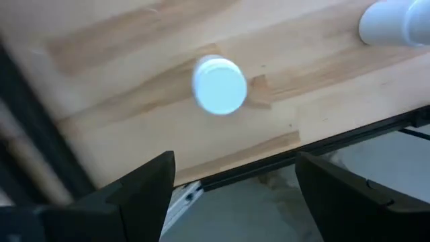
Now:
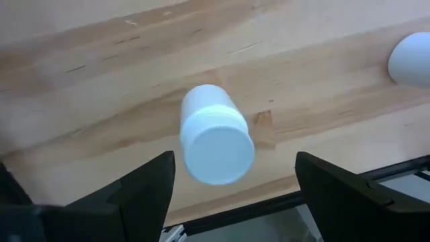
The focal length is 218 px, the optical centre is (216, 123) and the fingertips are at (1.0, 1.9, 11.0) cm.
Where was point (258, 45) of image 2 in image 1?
[248, 20]
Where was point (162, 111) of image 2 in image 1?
[178, 79]
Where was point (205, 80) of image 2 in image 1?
[209, 51]
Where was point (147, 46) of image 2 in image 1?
[165, 26]
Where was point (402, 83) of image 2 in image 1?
[373, 45]
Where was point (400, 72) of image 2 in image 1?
[370, 35]
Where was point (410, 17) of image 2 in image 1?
out of view
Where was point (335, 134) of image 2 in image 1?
[322, 94]
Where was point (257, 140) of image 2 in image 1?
[255, 101]
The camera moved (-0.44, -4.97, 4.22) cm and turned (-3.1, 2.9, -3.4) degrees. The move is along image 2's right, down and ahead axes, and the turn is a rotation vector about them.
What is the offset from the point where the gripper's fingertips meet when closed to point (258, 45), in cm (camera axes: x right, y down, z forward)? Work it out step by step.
Match in image 1: (248, 20)
Lens distortion: small
Corrected for the turn = (248, 20) rotated by (3.1, -2.9, 3.4) degrees = (244, 8)
Disparity in y = 8 − 45 = -37 px
Pixels from centre = 8 − 123 = -115 px
Depth = (focal length × move down − pixels from centre × move ahead) ÷ disparity = (218 × (-4.97) − (-115) × 4.22) ÷ (-37) = (-1083.46 − (-485.3)) ÷ (-37) = -598.16 ÷ (-37) = 16.2 cm
Right of the camera = (x − centre x) × depth ÷ focal length = (258 − 216) × 16.2 ÷ 218 = 3.1 cm
Down from the camera = (y − centre y) × depth ÷ focal length = (45 − 123) × 16.2 ÷ 218 = -5.8 cm
From the fingertips = (right, down, depth) − fingertips = (3.1, -5.8, 16.2) − (1.0, 1.9, 11.0) = (2.1, -7.7, 5.2) cm
Between the fingers? no
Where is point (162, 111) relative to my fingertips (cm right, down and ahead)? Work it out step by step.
Match in image 1: (178, 79)
Lens distortion: small
Corrected for the turn = (178, 79) rotated by (3.1, -2.9, 3.4) degrees = (169, 64)
Disparity in y = 64 − 111 = -47 px
Pixels from centre = 64 − 123 = -59 px
Depth = (focal length × move down − pixels from centre × move ahead) ÷ disparity = (218 × (-4.97) − (-59) × 4.22) ÷ (-47) = (-1083.46 − (-248.98)) ÷ (-47) = -834.48 ÷ (-47) = 17.8 cm
Right of the camera = (x − centre x) × depth ÷ focal length = (162 − 216) × 17.8 ÷ 218 = -4.4 cm
Down from the camera = (y − centre y) × depth ÷ focal length = (111 − 123) × 17.8 ÷ 218 = -1.0 cm
From the fingertips = (right, down, depth) − fingertips = (-4.4, -1.0, 17.8) − (1.0, 1.9, 11.0) = (-5.4, -2.9, 6.8) cm
Between the fingers? no
